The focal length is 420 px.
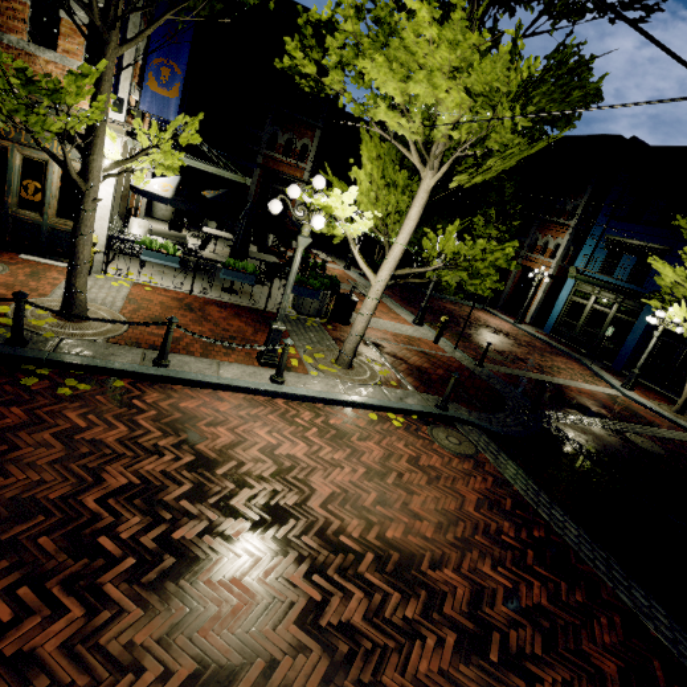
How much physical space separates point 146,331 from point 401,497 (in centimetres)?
560

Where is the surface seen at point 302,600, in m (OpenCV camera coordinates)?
(-0.39, 2.43, 4.05)

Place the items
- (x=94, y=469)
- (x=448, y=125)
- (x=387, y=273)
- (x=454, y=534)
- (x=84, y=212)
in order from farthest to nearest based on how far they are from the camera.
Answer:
(x=387, y=273), (x=84, y=212), (x=448, y=125), (x=454, y=534), (x=94, y=469)

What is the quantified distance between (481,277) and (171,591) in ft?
24.7

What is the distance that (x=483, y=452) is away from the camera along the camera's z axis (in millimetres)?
8237

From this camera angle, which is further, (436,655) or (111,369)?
(111,369)

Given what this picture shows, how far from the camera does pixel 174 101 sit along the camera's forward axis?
9.38 meters

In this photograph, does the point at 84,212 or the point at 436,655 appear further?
the point at 84,212

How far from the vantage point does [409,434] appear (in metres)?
7.93

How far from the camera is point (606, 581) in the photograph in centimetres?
577

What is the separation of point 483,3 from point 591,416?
11325 millimetres

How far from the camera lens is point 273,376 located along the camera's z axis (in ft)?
25.6

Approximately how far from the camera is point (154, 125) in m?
8.70

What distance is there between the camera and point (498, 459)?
26.6 feet

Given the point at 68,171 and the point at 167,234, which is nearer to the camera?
the point at 68,171

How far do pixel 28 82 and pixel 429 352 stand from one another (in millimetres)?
11055

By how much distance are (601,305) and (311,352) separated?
67.4 feet

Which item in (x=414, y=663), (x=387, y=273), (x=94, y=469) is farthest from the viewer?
(x=387, y=273)

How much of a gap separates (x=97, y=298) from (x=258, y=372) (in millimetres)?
3908

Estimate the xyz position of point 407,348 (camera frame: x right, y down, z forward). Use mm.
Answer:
(1932, 161, 12865)

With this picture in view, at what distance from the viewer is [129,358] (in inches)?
273

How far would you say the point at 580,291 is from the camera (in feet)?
81.7

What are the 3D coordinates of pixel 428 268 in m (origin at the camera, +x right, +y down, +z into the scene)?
(1.73, -1.53, 8.59)
